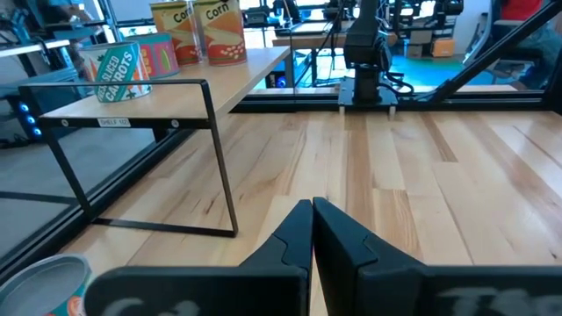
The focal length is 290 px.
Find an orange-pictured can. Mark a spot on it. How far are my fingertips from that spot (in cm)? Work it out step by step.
Where the fingertips would meet: at (310, 210), depth ≈ 11.0 cm
Orange-pictured can: at (219, 13), depth ≈ 43.2 cm
Forward = object depth − fingertip depth = 43.2 − 11.0 = 32.2 cm
Right of the fingertips ≈ -10.7 cm
Down from the fingertips ≈ -24.5 cm
Total distance = √(forward² + right² + down²) = √(32.2² + (-10.7)² + (-24.5)²) = 41.9 cm
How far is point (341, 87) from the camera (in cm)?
71.5
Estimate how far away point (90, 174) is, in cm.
216.6
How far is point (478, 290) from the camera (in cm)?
3.6
